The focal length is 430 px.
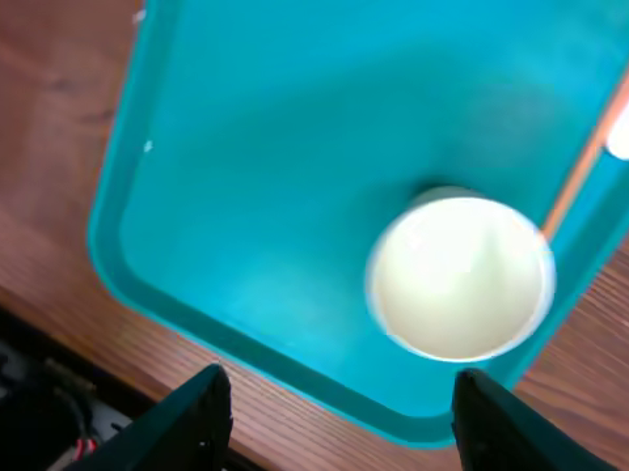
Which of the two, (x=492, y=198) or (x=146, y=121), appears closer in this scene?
(x=492, y=198)

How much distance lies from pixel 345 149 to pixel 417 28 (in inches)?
3.12

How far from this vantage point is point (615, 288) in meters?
0.25

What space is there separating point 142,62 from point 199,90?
37mm

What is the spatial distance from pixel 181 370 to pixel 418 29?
0.974 ft

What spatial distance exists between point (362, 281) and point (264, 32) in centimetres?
16.7

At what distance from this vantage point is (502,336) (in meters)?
0.19

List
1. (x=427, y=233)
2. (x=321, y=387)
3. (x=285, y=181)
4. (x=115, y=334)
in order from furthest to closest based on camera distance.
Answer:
(x=115, y=334)
(x=321, y=387)
(x=285, y=181)
(x=427, y=233)

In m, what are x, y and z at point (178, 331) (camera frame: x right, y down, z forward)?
(-0.096, 0.069, 0.311)

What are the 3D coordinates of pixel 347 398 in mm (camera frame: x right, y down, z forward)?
(25, 117, 305)

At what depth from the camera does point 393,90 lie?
24.5 cm

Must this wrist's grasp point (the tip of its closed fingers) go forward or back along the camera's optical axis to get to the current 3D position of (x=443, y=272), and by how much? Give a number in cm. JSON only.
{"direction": "forward", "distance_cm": 12.4}

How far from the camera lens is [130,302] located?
0.31 meters

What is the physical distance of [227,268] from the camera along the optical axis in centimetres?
30.4

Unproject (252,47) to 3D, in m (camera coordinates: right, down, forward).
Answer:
(-0.037, -0.113, 0.258)

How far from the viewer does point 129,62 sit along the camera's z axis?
0.28 metres

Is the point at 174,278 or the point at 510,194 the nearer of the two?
the point at 510,194

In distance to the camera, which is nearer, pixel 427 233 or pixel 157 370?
pixel 427 233

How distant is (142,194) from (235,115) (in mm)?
90

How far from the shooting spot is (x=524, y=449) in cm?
6.0

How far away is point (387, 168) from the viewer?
0.849 ft

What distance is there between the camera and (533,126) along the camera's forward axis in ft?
0.76

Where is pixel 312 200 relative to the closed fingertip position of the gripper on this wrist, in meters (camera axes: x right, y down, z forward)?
(-0.007, -0.057, 0.181)

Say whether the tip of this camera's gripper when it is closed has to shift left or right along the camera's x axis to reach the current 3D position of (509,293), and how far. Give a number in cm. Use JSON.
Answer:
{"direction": "right", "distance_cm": 8.6}

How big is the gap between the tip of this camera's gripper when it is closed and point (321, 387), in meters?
0.23

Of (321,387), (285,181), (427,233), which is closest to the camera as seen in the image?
(427,233)

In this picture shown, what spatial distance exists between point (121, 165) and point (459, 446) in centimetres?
27.4
